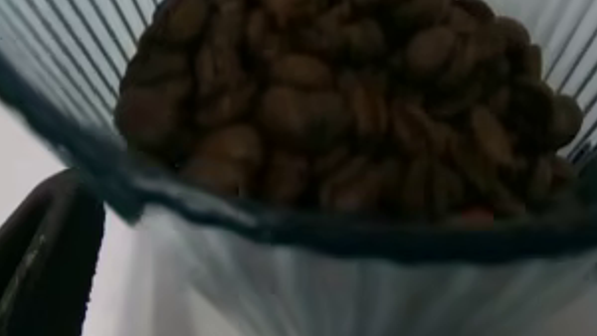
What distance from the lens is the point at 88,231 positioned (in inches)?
4.34

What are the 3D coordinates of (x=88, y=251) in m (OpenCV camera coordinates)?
(-0.036, 0.015, 0.110)

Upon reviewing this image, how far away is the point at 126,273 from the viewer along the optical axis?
0.516 ft

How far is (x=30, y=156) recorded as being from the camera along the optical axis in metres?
0.17

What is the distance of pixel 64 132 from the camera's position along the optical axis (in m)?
0.07

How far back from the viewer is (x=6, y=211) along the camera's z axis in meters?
0.17

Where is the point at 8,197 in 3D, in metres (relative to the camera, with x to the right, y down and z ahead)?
(-0.077, 0.008, 0.168)

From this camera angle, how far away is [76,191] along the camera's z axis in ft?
0.35

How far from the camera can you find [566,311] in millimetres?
147

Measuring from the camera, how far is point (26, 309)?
8.5 cm

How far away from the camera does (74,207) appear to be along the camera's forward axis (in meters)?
0.10
